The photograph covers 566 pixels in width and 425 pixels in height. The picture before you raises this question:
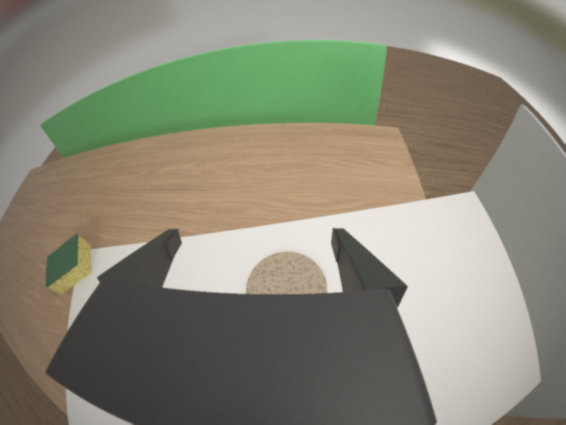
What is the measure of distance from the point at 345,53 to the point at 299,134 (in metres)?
0.27

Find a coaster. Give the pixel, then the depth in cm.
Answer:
[286,275], 24.9 cm

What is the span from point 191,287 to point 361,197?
0.25m

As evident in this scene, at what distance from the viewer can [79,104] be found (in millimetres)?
551

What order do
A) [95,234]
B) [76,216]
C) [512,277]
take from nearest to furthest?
[512,277], [95,234], [76,216]

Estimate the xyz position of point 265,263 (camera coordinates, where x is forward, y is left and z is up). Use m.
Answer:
(0.260, 0.020, -0.059)

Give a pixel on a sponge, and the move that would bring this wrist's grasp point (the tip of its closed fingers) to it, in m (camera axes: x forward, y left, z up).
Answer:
(68, 265), offset (0.092, 0.315, -0.067)

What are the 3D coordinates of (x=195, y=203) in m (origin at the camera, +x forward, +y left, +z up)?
(0.329, 0.132, 0.014)

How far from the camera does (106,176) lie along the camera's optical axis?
407 millimetres

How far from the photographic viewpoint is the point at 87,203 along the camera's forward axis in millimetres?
367

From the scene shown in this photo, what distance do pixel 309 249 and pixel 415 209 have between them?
16.3 centimetres

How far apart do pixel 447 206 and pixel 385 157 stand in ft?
0.43

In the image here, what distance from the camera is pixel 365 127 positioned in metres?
0.40

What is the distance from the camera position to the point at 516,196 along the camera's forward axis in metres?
0.32

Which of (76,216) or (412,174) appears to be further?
(76,216)

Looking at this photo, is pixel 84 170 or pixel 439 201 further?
pixel 84 170

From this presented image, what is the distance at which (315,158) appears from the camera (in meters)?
0.36

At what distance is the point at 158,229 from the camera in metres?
0.31

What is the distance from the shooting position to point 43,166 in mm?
547
